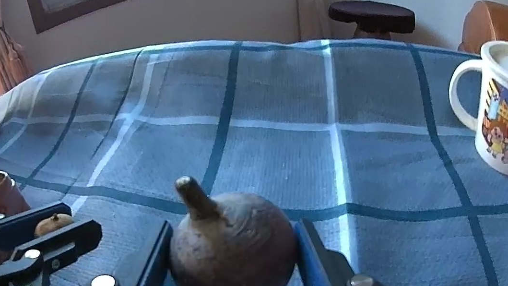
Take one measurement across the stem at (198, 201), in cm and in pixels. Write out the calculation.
True size ~ 1.6 cm
Edge pixels: (185, 176), (207, 218)
Size in pixels = sqrt((207 - 185)**2 + (218 - 176)**2) = 47 px
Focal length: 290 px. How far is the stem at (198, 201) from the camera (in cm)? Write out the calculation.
Depth = focal length * true size / size in pixels = 290 * 1.6 / 47 = 9.9 cm
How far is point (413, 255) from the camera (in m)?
0.145
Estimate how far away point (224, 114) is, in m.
0.285
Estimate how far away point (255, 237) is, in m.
0.091
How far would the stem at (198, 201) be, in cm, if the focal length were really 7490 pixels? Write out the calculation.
Depth = focal length * true size / size in pixels = 7490 * 1.6 / 47 = 255.0 cm
